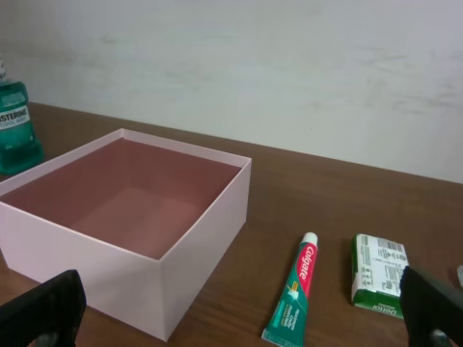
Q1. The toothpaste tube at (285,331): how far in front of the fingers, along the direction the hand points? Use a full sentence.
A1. Along the gripper's pointing direction, the toothpaste tube at (285,331) lies ahead of the fingertips by 113 millimeters.

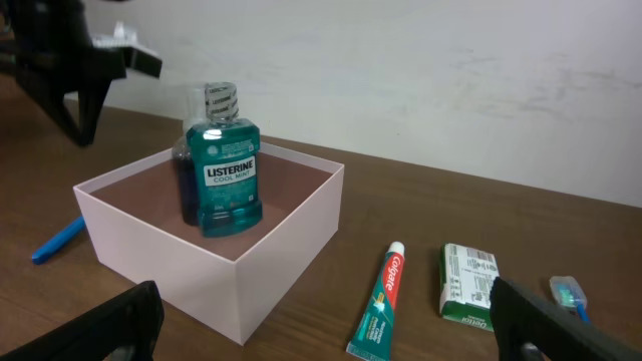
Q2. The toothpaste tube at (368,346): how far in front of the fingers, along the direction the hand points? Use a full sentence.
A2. Along the gripper's pointing direction, the toothpaste tube at (368,346) lies ahead of the fingertips by 111 millimeters.

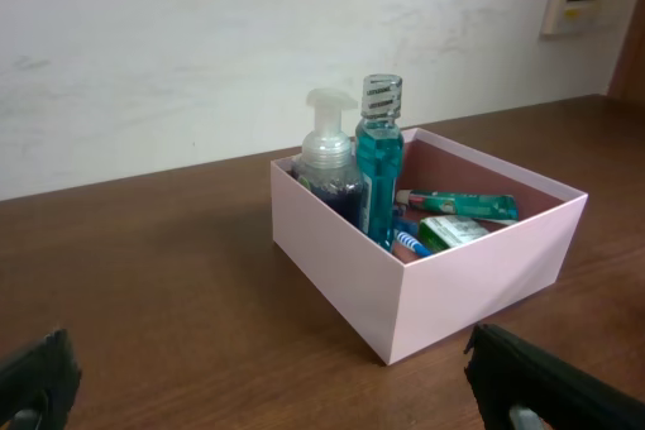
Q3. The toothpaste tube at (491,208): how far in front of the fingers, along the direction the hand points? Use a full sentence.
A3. Along the gripper's pointing direction, the toothpaste tube at (491,208) lies ahead of the fingertips by 284 millimeters.

